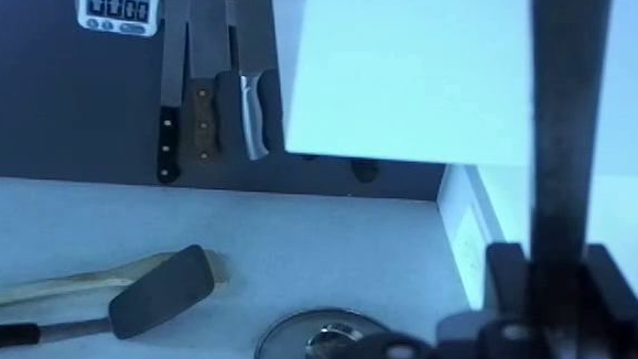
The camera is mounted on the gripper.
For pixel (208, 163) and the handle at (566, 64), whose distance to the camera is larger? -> pixel (208, 163)
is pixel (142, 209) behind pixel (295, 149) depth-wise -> yes
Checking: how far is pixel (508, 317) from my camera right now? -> approximately 5.0 inches
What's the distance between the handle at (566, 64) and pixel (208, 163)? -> approximately 37.8 inches
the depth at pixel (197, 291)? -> approximately 33.4 inches
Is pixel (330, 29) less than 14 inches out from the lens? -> yes
